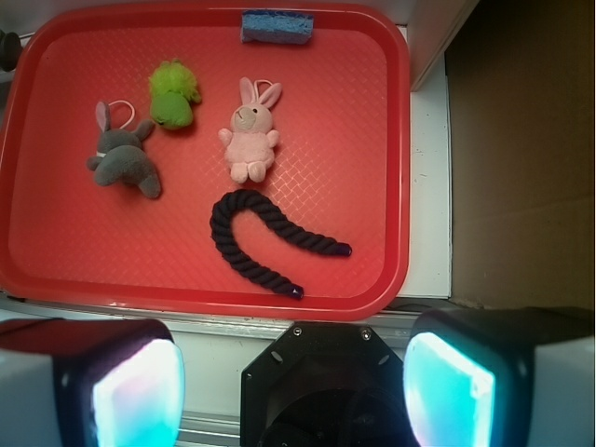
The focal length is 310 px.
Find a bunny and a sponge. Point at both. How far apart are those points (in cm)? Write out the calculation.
Bunny: at (250, 142), depth ~ 26.4 cm
Sponge: at (277, 26), depth ~ 28.5 cm
Difference in the image plane ~ 12.1 cm
Depth difference = 28.5 - 26.4 = 2.1 cm
Straight-line distance = sqrt(difference in the image plane**2 + depth difference**2) = sqrt(12.1**2 + 2.1**2) = 12.3 cm
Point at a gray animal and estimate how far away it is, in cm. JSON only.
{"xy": [122, 155], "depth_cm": 25.4}
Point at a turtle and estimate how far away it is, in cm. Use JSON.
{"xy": [173, 95], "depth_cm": 26.9}
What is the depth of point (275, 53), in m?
0.304
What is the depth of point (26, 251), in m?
0.294
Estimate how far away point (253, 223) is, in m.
0.287
